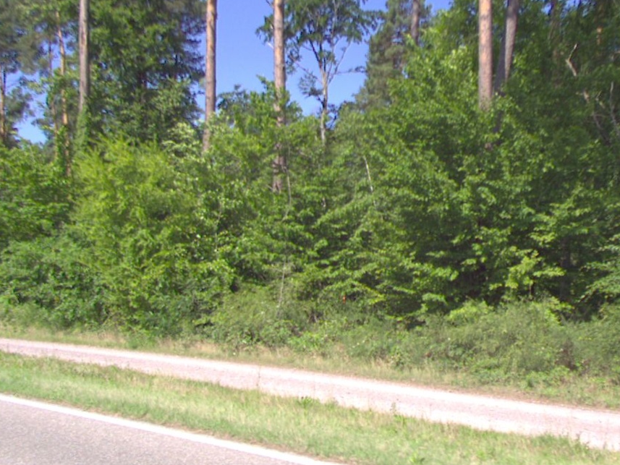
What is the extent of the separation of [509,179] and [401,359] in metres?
6.38

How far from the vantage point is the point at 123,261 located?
21.1m

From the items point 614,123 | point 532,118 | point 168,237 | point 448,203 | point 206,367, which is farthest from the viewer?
point 614,123

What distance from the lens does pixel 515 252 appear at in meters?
16.5

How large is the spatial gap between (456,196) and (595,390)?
5.91m

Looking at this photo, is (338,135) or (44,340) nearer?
(44,340)

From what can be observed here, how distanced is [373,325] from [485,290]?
4733 mm

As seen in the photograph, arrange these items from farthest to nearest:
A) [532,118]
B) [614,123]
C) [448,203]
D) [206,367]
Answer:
1. [614,123]
2. [532,118]
3. [448,203]
4. [206,367]

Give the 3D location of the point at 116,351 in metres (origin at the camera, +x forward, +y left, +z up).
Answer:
(18.67, 4.95, -3.00)

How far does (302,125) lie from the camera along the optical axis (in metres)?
20.5

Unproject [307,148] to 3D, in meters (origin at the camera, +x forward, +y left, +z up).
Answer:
(22.18, 0.05, 2.48)

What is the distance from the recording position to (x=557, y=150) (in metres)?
16.5

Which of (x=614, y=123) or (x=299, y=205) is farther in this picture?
(x=614, y=123)

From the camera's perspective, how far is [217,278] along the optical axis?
68.8 ft

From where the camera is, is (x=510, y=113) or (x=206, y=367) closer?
(x=206, y=367)

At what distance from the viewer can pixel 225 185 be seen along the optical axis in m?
22.7

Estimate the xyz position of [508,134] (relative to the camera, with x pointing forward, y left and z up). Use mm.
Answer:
(17299, -4789, 2273)

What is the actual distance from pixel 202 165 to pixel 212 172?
407 mm

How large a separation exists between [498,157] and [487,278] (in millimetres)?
3374

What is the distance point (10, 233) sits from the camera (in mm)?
29875

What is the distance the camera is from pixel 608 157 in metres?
20.2

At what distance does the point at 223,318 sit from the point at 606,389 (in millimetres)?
10155

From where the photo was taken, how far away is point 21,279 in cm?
2466
